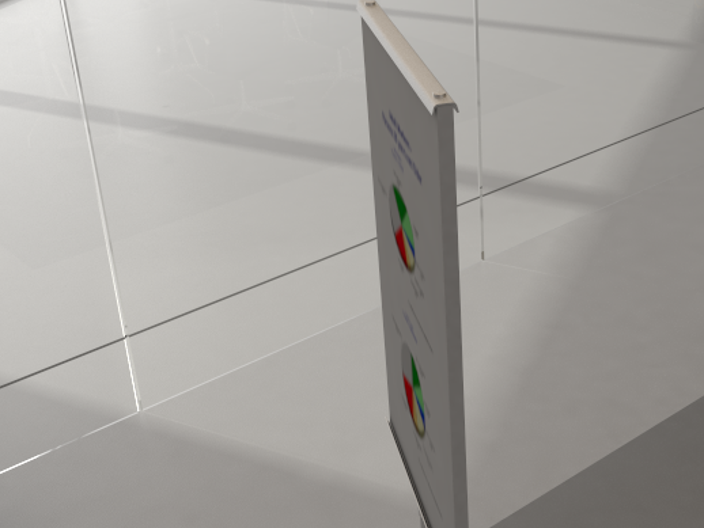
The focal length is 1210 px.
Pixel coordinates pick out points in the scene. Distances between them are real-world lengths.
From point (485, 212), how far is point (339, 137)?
103 centimetres

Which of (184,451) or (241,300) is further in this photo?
(241,300)

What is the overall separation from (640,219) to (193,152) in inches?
103

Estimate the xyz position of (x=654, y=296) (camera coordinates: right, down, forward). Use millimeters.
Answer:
(1407, 152, 5509)

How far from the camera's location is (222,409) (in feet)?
16.3

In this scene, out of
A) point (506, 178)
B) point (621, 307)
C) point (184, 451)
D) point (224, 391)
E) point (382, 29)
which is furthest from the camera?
point (506, 178)

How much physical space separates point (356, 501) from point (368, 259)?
4.66ft

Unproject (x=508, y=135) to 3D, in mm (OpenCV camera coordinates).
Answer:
(755, -622, 5762)

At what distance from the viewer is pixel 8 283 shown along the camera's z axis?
4.46m

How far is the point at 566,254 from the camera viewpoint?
19.5 ft

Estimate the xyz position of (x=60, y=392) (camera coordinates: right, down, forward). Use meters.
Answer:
(-1.11, 0.49, 4.74)

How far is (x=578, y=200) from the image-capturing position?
20.5 ft

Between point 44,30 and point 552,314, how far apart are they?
2512 mm

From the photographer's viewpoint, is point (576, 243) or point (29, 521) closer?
point (29, 521)

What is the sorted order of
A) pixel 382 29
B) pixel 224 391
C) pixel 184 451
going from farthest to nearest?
pixel 224 391, pixel 184 451, pixel 382 29

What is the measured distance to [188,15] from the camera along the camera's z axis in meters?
4.53

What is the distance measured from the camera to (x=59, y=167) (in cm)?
443

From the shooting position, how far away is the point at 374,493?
4397 millimetres

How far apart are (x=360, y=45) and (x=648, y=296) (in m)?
1.77

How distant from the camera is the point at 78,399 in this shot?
4799mm

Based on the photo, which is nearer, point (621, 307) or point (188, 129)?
point (188, 129)

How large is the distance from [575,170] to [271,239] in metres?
1.86

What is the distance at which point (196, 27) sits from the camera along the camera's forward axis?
4.57 meters
